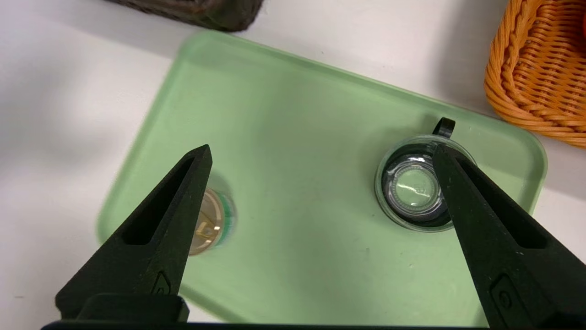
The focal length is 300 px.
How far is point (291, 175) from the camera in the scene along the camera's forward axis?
29.7 centimetres

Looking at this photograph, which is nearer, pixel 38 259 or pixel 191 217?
pixel 191 217

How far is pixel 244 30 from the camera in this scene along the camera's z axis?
337 mm

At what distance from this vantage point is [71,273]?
0.325 m

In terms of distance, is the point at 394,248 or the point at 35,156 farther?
the point at 35,156

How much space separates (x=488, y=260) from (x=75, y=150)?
16.48 inches

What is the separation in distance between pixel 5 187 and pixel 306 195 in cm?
37.3

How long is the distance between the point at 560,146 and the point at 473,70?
10.0 centimetres

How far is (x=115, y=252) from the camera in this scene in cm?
6.8

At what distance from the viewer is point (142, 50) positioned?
36.0cm

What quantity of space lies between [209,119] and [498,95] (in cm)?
26.3

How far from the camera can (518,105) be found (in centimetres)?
19.6

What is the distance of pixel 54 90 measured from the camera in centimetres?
37.4

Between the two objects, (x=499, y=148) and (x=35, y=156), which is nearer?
(x=499, y=148)

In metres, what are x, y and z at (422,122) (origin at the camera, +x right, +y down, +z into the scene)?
(0.121, -0.042, 0.282)

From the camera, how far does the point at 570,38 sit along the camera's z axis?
265 mm

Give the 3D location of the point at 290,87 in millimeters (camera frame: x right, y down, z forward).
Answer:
(-6, -83, 314)
